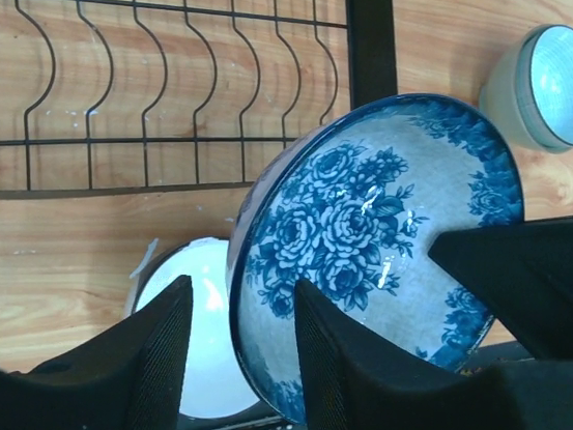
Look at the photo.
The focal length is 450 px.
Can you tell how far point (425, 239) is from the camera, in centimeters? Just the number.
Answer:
19.5
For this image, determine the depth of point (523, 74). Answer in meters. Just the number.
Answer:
0.415
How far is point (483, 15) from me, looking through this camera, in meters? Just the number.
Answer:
0.496
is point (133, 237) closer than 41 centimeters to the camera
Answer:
yes
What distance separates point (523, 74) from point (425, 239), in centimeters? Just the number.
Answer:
29.7
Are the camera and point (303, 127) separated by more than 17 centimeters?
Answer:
yes
